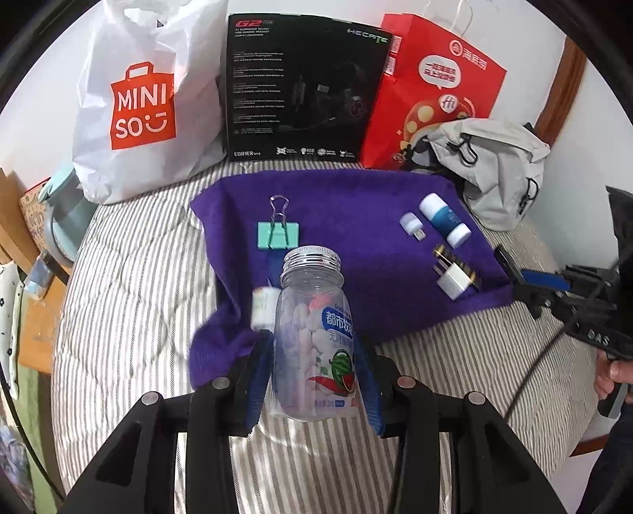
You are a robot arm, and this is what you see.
Question: Measure the surface at (484, 185) to the surface at (460, 211), straight line. Report lengths in millimetres. Roughly is fine. Number only.
Answer: 63

Question: What depth would a depth sensor at the camera report for the surface at (353, 444) in millimetres? Roughly is fine. Number only.
Answer: 161

Question: Check whether the surface at (403, 202) lies at a greater depth than the surface at (220, 99).
Answer: Yep

Question: The surface at (460, 211) — depth in millimetres? Roughly is fine. Number only.
Answer: 300

Question: Estimate how far from the lens the surface at (484, 185) is. Report lengths in millimetres. Roughly is fine. Number only.
Answer: 279

